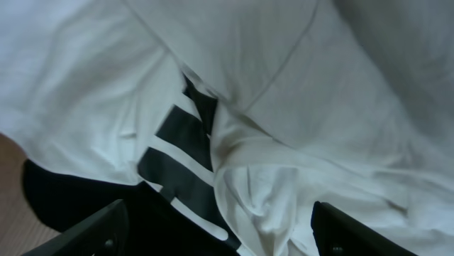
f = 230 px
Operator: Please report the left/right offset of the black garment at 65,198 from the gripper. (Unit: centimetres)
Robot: left by 11.4
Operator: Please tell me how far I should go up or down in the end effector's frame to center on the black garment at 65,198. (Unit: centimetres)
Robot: down by 4.2
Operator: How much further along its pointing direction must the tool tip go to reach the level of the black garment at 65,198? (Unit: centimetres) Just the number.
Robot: 5.4
